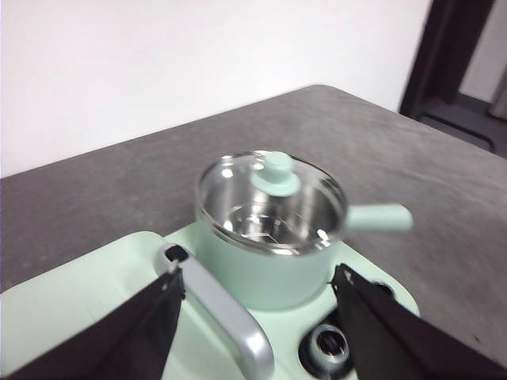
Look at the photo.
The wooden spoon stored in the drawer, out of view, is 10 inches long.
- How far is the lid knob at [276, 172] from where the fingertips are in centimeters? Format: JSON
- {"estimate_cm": 22.7}
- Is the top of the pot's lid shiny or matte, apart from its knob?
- Shiny
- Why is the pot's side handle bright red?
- It isn't red; it's pale mint green.
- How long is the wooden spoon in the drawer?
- 10 inches
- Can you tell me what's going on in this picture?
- A pale green toy-like pot with a shiny lid sits on a pale green kitchen playset with a grey faucet-like piece, on a dark surface, with black gripper fingers at the bottom edge.
